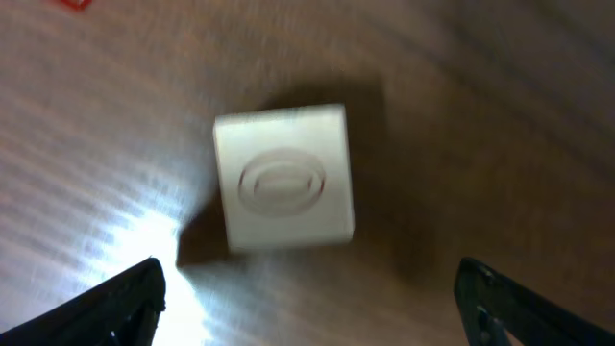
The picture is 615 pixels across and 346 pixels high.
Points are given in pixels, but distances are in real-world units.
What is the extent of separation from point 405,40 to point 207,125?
69 mm

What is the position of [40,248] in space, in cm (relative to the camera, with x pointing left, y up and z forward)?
(9.1, -2.6, 10.6)

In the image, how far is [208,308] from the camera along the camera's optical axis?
110 millimetres

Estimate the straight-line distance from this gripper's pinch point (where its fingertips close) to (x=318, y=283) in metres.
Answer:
0.02

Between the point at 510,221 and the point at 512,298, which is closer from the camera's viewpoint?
the point at 512,298

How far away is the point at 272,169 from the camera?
7.4cm

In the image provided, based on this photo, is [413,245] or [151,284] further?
[413,245]

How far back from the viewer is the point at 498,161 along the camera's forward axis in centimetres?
10.4

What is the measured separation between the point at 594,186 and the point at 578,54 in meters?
0.04

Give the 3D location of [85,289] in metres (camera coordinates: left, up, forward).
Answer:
(0.077, -0.042, 0.109)

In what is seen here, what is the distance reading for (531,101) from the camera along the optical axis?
0.334 ft

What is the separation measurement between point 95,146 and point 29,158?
0.074 feet

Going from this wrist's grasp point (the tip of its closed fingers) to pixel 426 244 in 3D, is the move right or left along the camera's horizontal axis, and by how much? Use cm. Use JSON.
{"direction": "right", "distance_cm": 4.2}

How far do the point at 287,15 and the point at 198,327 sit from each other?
110 mm

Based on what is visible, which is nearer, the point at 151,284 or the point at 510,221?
the point at 151,284

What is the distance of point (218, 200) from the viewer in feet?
0.34

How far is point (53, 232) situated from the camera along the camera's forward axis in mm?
105

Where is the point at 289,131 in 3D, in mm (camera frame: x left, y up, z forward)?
(3, 9, 72)

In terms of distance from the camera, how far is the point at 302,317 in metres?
0.11

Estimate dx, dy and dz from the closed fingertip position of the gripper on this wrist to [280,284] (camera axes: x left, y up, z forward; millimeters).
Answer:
(8, -5, 14)

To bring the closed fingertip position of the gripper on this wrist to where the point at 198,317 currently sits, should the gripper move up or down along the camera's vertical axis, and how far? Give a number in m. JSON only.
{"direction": "down", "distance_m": 0.017}

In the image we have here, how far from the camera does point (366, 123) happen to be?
102 millimetres

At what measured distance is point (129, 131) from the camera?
10.1cm

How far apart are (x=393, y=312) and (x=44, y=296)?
0.405 ft

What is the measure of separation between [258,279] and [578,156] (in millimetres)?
117
